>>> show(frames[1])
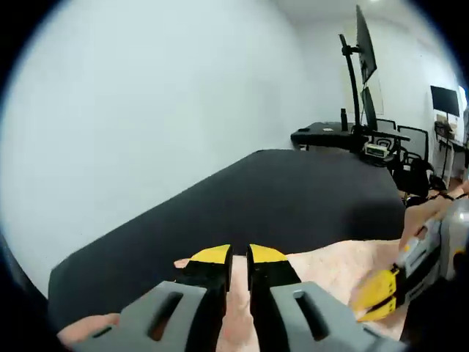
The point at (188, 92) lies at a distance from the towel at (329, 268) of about 65.5 centimeters.
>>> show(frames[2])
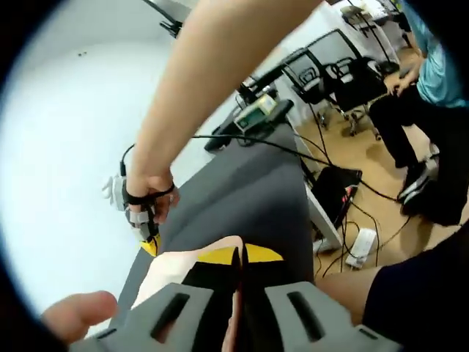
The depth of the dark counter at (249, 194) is 22.4 centimeters.
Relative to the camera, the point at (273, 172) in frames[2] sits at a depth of 22.0 centimeters.
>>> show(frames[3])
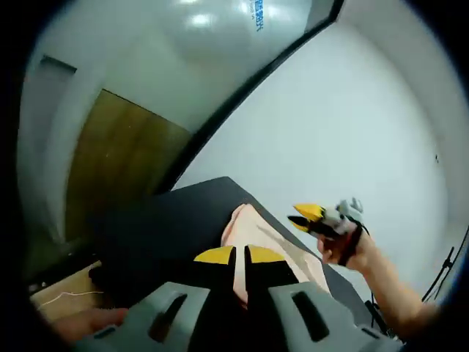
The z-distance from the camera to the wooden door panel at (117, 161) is 42.8 centimeters.
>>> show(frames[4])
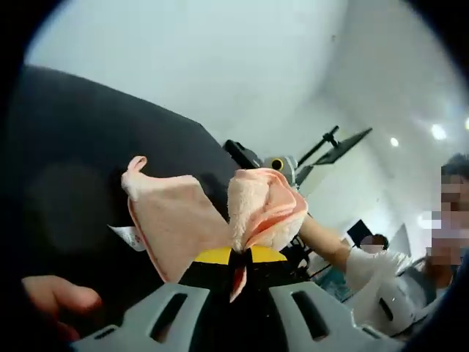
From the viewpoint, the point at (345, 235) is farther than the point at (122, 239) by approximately 221.0 centimeters.
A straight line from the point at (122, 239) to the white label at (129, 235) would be 1.0 centimeters long.
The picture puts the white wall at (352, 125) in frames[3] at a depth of 67.7 centimeters.
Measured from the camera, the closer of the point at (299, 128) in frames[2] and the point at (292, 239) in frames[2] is the point at (292, 239) in frames[2].
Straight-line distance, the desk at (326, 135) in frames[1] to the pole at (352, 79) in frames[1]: 52.3 centimeters.
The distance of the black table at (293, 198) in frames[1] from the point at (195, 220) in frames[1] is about 24.5 centimeters.
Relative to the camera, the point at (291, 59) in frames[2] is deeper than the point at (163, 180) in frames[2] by 16.8 centimeters.
